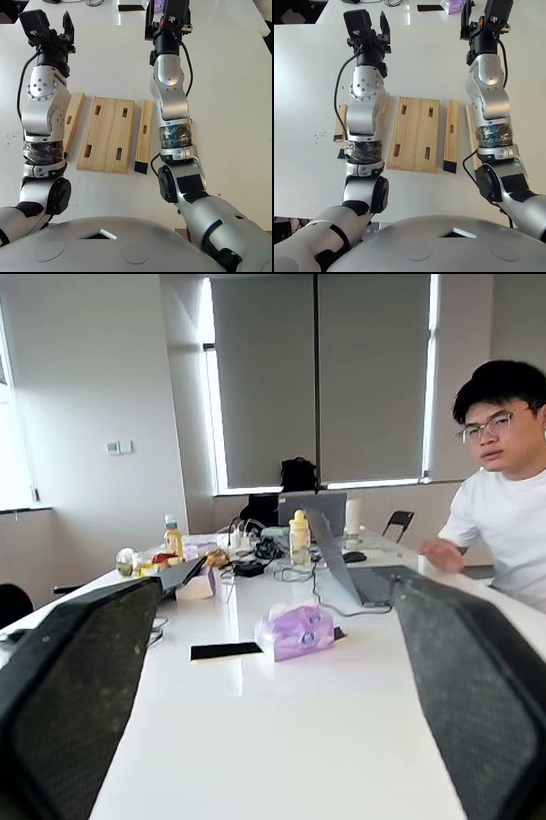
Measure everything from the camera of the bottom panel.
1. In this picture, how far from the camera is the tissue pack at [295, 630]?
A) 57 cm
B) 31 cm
A) 57 cm
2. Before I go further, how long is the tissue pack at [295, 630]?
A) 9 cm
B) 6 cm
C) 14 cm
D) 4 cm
C) 14 cm
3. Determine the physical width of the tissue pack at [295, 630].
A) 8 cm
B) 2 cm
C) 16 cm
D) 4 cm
A) 8 cm
